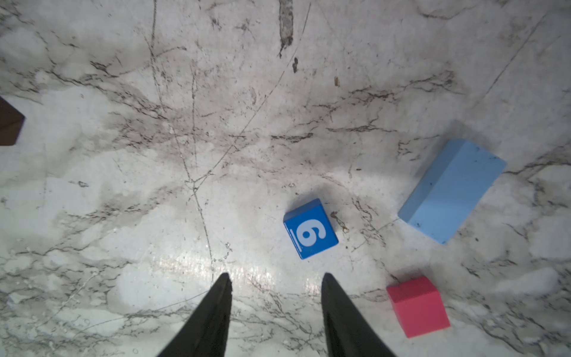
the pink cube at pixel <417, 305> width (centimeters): 3
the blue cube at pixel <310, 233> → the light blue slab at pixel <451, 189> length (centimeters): 9
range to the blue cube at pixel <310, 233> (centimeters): 14
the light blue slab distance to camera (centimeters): 13
